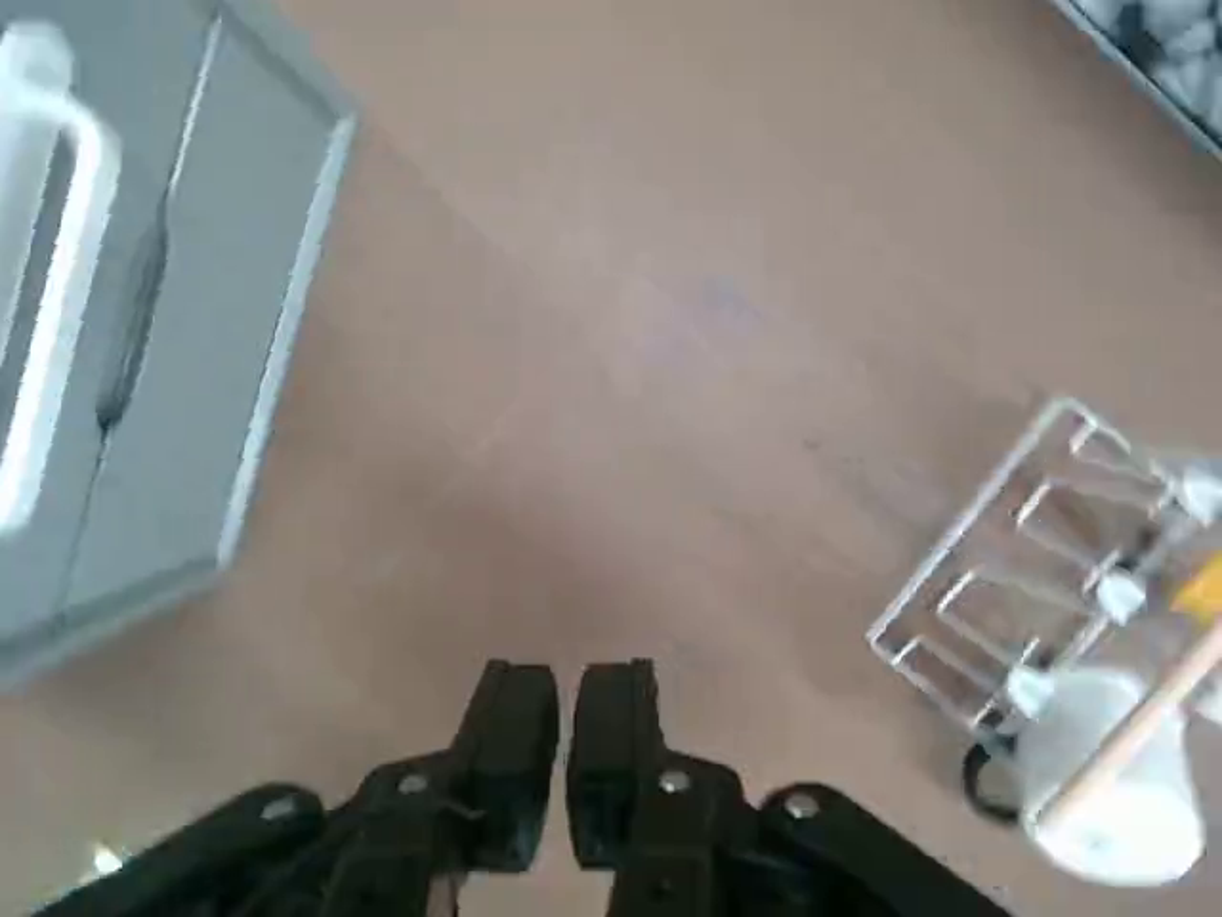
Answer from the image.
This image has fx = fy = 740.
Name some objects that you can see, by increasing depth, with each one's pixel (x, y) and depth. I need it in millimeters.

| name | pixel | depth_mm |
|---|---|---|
| wooden stick | [1167, 698] | 376 |
| white mug | [1146, 826] | 402 |
| gray tray | [1089, 27] | 502 |
| white dish rack | [1081, 532] | 541 |

